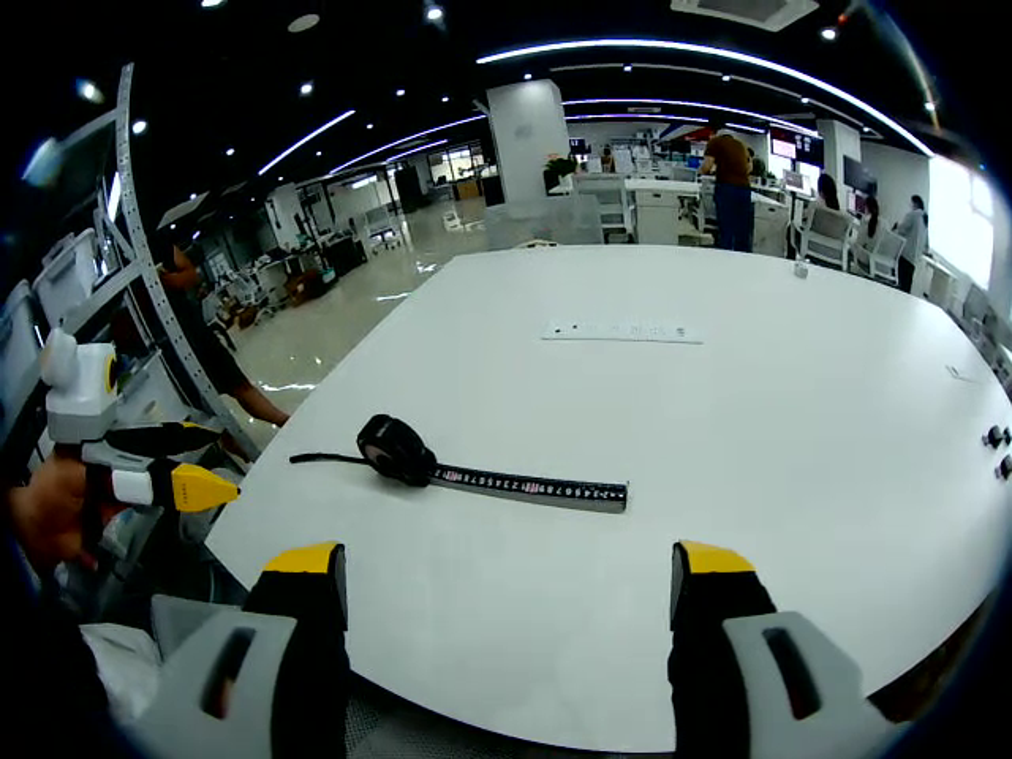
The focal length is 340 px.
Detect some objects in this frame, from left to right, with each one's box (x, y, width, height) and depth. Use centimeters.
black tape measure: [289, 414, 339, 98], 35.7 cm
small black round object: [357, 414, 79, 73], 35.7 cm
small white object: [542, 319, 162, 26], 61.9 cm
white office chair: [574, 174, 60, 62], 263.9 cm
white office chair: [697, 180, 21, 54], 262.0 cm

